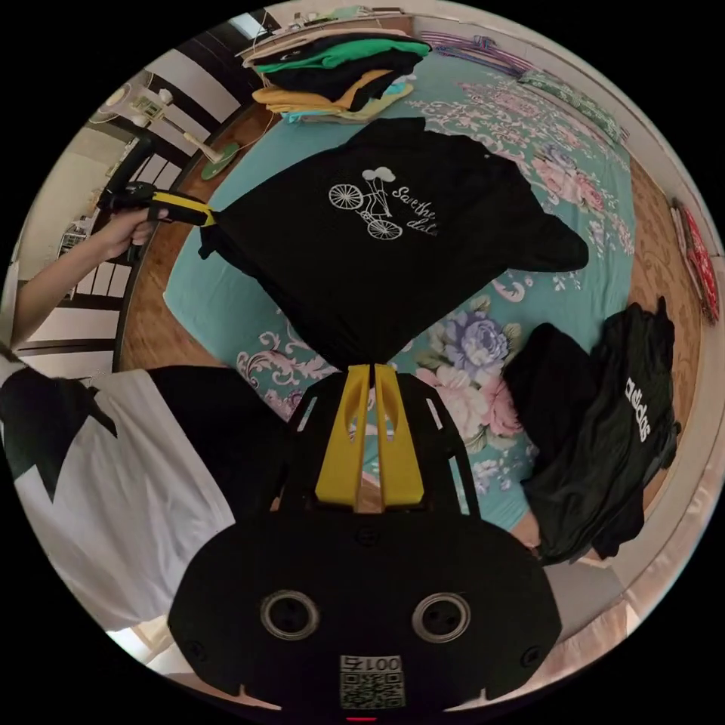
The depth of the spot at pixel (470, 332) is 42.1 centimetres.
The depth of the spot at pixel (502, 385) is 41.4 centimetres.
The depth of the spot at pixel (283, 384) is 48.9 centimetres.
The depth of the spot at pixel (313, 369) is 47.6 centimetres.
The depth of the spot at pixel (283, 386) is 48.9 centimetres.
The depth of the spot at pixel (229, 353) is 51.6 centimetres.
